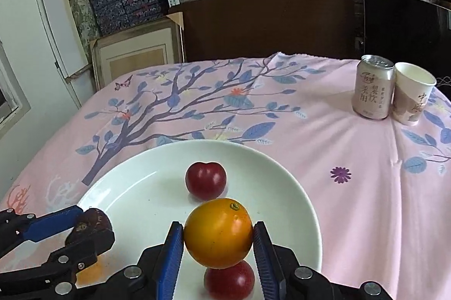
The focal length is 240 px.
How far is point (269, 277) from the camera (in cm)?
8.3
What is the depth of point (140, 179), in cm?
27.5
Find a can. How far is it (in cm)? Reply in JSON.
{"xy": [374, 88], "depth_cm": 27.4}
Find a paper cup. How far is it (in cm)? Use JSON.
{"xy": [414, 86], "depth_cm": 23.5}
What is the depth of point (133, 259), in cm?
21.4
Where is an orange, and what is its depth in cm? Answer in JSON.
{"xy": [218, 228], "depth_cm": 11.1}
